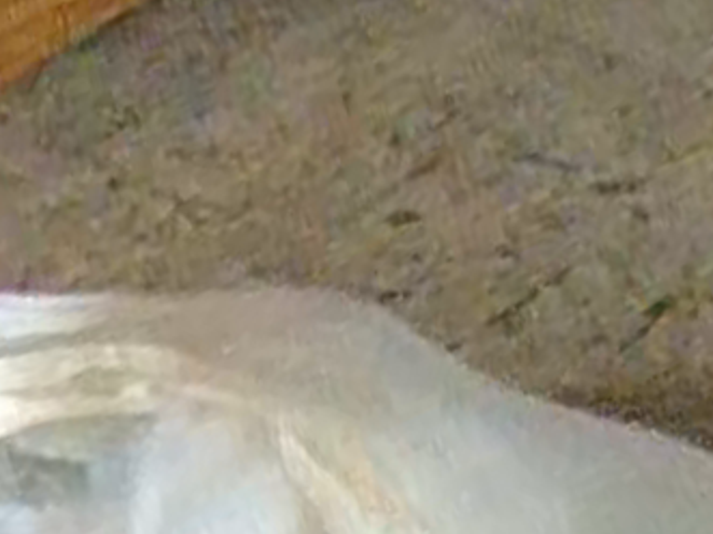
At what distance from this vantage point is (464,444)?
256mm

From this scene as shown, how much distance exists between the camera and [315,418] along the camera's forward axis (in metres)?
0.253

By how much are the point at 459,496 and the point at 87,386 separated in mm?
65

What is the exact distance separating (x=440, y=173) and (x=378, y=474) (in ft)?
2.868

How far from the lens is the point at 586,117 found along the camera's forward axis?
45.05 inches

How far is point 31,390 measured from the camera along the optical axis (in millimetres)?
273

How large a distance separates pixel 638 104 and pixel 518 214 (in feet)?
0.424

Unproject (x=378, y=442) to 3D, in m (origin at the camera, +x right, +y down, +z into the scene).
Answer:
(0.003, 0.027, 0.251)

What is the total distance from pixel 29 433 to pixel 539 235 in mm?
853

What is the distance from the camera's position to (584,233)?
1.100m

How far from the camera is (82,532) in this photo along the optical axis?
0.842 feet

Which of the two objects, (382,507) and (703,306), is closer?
(382,507)

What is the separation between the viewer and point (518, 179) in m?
1.120

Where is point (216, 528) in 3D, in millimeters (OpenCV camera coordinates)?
(-21, 40, 251)

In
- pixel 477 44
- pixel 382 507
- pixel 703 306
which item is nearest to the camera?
pixel 382 507

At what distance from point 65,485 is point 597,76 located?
949mm

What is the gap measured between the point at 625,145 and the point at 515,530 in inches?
35.54

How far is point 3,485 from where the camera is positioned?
268mm

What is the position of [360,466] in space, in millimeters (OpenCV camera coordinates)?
(1, 30, 250)

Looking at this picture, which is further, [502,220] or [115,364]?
[502,220]

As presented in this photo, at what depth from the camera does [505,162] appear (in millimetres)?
1125

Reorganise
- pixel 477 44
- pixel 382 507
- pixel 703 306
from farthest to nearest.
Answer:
1. pixel 477 44
2. pixel 703 306
3. pixel 382 507

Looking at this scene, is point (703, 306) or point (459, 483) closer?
point (459, 483)
